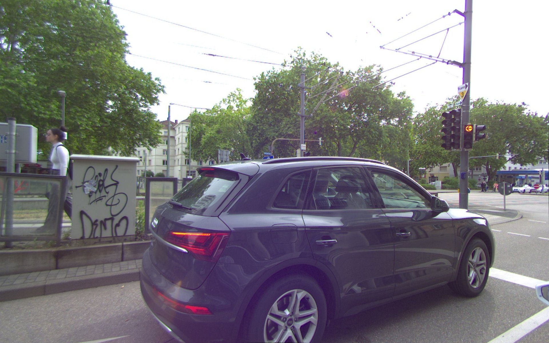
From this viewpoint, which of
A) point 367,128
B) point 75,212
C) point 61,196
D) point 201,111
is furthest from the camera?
point 201,111

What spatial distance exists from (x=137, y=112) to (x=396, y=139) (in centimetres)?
3800

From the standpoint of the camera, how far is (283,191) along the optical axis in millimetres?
2507

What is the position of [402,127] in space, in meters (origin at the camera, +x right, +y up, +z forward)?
(19.00, 6.60, 42.37)

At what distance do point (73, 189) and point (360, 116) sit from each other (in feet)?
138

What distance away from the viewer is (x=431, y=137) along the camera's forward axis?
74.2 metres

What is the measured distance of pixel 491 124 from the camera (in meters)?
58.6

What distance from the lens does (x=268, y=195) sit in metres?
2.25

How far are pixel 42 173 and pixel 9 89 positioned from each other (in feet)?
72.5

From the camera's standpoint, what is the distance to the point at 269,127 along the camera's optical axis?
4488cm

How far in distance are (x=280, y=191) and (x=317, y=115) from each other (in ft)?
112

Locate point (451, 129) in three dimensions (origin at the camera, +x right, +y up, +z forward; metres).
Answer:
(6.17, 1.50, 9.91)

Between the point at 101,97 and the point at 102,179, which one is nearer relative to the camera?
the point at 102,179

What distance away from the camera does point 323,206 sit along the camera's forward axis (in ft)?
11.2

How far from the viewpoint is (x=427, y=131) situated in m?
75.0

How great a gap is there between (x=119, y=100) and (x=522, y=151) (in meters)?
76.6

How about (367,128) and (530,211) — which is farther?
(367,128)

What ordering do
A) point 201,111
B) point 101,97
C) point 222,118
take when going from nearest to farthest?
point 101,97 → point 222,118 → point 201,111

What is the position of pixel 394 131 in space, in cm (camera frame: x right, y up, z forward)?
(1712, 580, 4082)

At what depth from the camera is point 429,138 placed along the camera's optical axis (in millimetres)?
74289

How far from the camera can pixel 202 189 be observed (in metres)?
3.11

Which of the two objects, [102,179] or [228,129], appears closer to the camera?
[102,179]

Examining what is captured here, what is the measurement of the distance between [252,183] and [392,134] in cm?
4230
